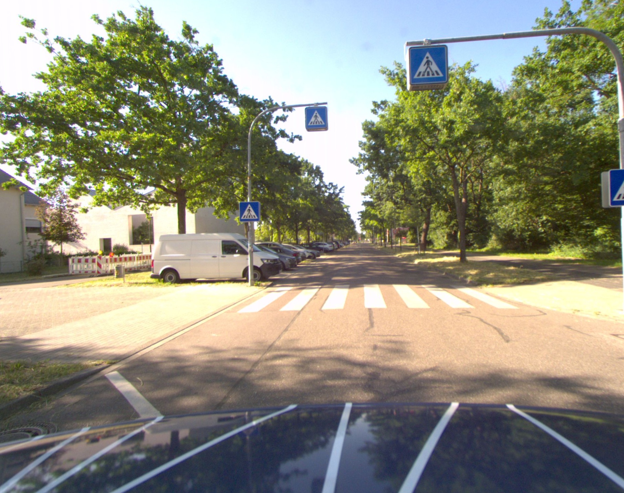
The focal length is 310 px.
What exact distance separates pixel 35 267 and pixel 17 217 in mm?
7663

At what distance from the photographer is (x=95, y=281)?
1737 cm

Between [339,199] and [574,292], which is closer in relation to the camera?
[574,292]

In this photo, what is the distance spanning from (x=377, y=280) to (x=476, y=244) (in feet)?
90.3

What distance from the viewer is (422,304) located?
7874 millimetres

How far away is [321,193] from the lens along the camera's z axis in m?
59.8

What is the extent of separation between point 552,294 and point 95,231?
57048 millimetres

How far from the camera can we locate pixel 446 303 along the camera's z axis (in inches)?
317

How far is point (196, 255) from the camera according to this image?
13395 mm

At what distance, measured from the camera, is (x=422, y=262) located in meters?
21.1

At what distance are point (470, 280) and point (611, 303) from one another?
4568mm

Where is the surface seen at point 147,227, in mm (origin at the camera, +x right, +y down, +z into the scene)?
(-23364, -2863, 49320)

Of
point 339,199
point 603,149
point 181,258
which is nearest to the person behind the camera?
point 181,258

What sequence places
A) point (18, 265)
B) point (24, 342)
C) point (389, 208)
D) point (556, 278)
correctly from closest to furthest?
point (24, 342) < point (556, 278) < point (18, 265) < point (389, 208)

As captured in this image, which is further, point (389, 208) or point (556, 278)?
point (389, 208)

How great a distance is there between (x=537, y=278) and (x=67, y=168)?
21.2 metres

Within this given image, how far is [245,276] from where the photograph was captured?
41.7ft

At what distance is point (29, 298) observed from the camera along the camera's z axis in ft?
40.1

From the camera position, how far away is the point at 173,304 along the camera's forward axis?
988 centimetres

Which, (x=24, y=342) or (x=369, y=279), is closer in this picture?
(x=24, y=342)

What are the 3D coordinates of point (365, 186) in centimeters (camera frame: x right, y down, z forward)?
(669, -715, 3681)

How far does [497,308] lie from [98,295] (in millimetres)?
12766

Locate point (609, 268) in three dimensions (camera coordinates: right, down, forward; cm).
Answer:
(1286, 92, 1201)
